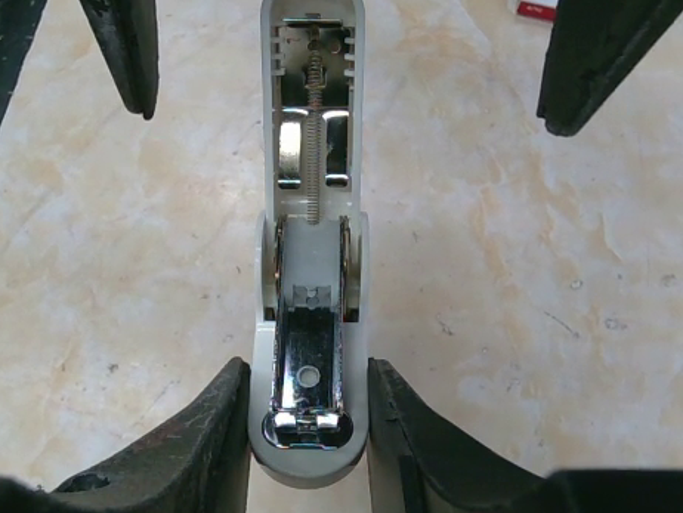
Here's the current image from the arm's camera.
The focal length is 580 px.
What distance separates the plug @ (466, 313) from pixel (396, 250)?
I can't answer that: there isn't a plug in the photo.
Point to a stapler.
(309, 234)
